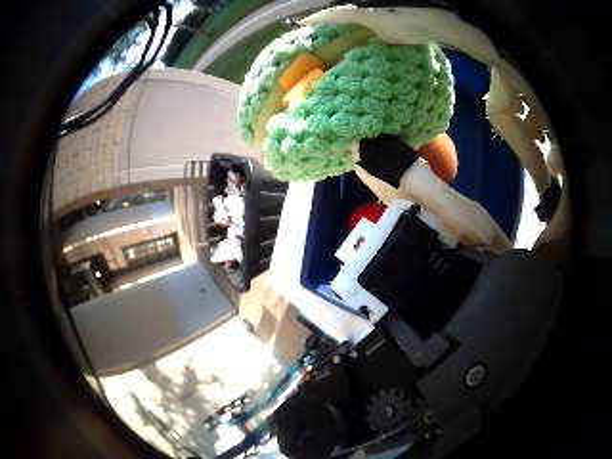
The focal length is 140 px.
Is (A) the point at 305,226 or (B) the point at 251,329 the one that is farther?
(B) the point at 251,329

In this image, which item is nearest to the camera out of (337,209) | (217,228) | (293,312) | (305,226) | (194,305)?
(337,209)

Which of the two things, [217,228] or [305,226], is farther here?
[217,228]

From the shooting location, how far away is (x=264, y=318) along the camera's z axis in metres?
2.099

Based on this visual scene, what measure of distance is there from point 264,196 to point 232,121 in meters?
1.020

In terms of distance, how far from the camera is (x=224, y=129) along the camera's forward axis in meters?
0.944

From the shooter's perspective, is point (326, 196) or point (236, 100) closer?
point (326, 196)

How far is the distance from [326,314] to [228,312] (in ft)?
11.141

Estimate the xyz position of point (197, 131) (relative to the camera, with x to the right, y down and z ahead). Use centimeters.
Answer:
(-79.8, -70.0, 78.9)

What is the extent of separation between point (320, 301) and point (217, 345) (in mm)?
3265

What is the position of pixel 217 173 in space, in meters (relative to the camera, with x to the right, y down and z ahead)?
(-0.421, -0.249, 0.602)

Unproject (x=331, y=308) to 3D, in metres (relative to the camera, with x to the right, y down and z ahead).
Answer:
(0.061, 0.194, 0.305)

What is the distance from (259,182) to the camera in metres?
0.404

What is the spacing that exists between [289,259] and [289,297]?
0.121 m

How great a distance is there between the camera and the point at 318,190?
0.170 meters

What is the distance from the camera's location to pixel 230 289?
2.642m

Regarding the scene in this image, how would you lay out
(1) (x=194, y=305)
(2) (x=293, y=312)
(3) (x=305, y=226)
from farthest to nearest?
(1) (x=194, y=305) > (2) (x=293, y=312) > (3) (x=305, y=226)

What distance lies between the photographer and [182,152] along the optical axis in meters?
0.774

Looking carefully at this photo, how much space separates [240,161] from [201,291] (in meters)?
3.799

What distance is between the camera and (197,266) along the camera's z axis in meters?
3.381

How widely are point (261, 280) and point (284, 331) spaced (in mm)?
906

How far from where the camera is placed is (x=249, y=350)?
7.083 ft

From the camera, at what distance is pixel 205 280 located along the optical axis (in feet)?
10.284
